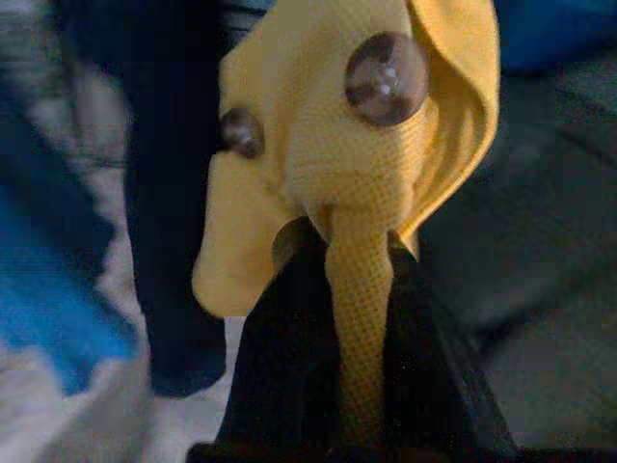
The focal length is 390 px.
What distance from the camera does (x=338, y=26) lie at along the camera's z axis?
2.49 inches

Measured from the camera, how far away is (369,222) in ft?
0.20

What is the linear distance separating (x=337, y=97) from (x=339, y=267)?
0.090 feet

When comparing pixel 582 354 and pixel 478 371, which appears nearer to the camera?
pixel 478 371

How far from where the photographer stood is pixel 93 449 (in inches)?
23.37

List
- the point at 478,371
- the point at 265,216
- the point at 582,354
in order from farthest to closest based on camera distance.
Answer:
the point at 582,354, the point at 265,216, the point at 478,371

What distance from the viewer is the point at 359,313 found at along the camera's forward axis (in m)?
0.06

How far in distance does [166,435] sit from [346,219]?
2.244 ft

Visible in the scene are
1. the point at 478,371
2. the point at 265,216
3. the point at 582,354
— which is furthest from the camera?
the point at 582,354

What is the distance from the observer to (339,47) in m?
0.06

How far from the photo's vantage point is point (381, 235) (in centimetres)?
6.3

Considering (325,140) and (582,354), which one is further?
(582,354)

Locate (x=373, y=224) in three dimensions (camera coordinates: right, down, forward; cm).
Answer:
(1.0, -0.1, 6.2)

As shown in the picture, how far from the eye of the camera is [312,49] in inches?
2.65

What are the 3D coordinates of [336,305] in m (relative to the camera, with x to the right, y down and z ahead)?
(0.005, 0.012, 0.061)

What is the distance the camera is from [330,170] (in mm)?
63

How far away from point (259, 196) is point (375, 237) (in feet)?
0.16

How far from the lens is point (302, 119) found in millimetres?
69

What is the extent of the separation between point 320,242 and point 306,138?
1.8 centimetres

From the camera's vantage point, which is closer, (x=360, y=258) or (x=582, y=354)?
(x=360, y=258)

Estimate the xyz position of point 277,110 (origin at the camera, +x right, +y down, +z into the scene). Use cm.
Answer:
(-0.6, -2.4, 8.0)

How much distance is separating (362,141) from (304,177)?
1.2 cm

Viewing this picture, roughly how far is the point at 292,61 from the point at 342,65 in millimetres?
13
